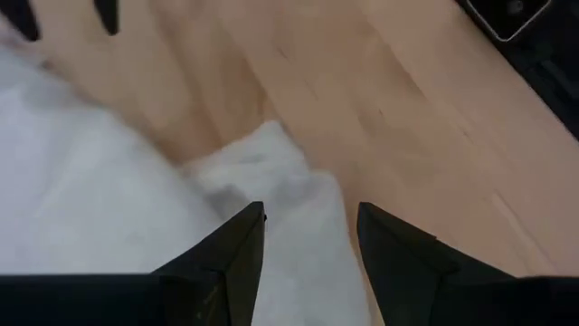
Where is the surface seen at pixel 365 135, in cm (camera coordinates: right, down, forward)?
(5.1, -2.1, 20.3)

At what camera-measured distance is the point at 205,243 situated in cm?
7.1

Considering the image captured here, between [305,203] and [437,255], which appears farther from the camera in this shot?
[305,203]

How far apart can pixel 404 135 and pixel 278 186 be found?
0.305 feet

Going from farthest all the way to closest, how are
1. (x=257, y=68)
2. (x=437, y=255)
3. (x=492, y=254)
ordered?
(x=257, y=68), (x=492, y=254), (x=437, y=255)

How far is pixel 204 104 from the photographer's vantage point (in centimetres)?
22.8

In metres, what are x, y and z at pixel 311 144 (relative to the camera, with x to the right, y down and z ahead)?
(0.014, -0.015, 0.209)

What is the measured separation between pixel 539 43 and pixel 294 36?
0.161m

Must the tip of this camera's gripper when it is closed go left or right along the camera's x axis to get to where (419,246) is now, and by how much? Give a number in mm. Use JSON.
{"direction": "right", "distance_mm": 21}

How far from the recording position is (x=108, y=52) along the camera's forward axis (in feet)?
0.833

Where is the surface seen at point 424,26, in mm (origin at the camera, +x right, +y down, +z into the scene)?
(95, -100, 208)

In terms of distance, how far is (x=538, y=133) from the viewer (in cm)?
18.4

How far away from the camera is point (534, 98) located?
0.617 ft

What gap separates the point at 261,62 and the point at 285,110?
4.4 centimetres

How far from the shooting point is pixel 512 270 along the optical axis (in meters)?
0.175

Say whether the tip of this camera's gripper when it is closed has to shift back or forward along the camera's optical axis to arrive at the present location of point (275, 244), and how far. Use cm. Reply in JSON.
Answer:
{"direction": "forward", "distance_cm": 8.3}

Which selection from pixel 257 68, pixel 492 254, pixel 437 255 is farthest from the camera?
pixel 257 68

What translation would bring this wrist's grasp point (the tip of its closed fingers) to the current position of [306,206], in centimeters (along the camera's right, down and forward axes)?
(0.0, 0.8, 8.6)

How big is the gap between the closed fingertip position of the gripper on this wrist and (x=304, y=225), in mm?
86

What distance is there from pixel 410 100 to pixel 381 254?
147 millimetres

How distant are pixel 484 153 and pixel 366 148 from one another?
7.5 cm

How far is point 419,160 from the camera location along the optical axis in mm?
194

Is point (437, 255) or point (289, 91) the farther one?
point (289, 91)

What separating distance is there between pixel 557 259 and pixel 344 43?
19.4 cm

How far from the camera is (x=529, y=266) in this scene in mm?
174

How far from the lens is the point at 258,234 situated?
0.085m

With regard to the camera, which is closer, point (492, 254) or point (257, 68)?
point (492, 254)
